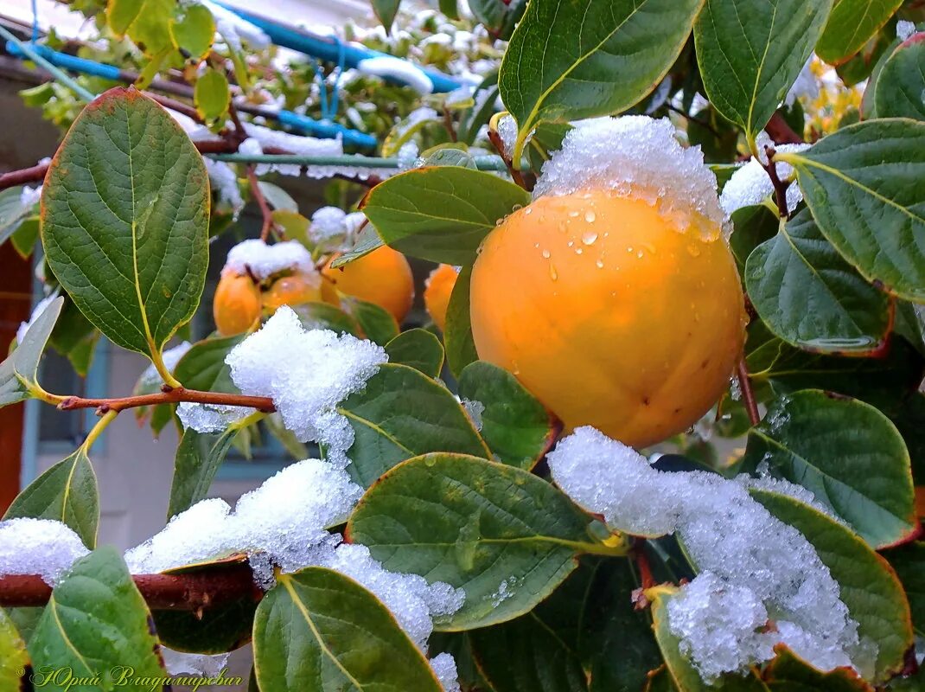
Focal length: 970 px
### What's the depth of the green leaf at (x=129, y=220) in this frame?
About 28.3 centimeters

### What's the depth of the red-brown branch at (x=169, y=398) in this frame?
About 28.8 centimeters

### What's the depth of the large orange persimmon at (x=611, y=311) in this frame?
About 25.8 centimeters

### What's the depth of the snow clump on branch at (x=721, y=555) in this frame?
About 25.3 centimeters

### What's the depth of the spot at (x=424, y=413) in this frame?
About 27.9 centimeters

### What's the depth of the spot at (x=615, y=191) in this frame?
About 28.1 centimeters

